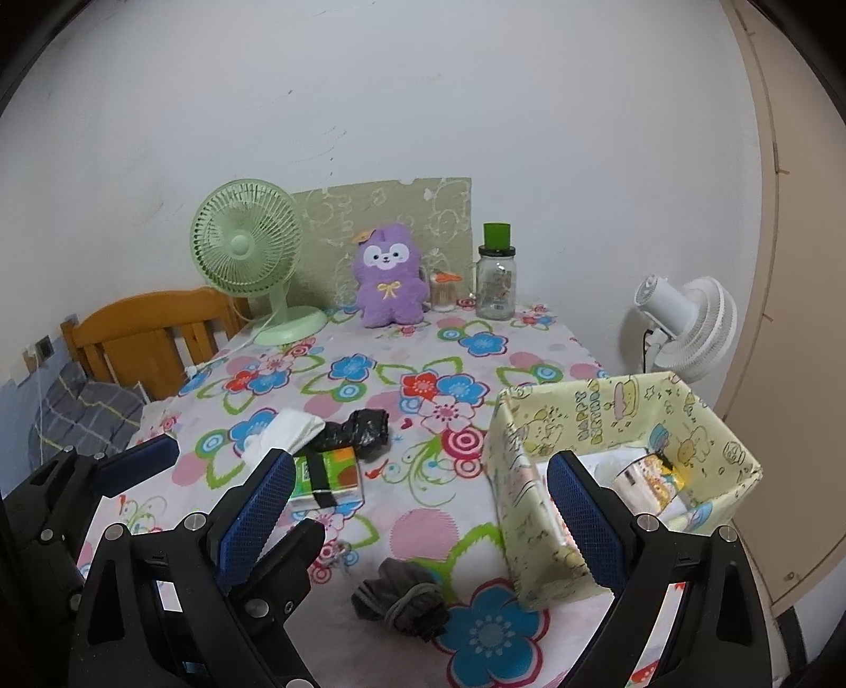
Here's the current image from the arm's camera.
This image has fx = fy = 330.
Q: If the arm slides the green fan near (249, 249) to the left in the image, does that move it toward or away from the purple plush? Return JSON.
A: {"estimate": "away from"}
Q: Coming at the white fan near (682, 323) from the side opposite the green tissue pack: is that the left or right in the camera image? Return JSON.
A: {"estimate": "right"}
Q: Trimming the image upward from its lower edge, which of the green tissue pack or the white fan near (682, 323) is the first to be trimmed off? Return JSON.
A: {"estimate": "the green tissue pack"}
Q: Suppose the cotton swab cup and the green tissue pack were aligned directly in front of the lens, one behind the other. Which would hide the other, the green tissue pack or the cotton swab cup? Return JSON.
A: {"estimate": "the green tissue pack"}
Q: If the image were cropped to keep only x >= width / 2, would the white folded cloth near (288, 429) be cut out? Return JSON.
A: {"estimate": "yes"}
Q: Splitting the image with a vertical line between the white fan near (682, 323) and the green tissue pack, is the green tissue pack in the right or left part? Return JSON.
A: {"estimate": "left"}
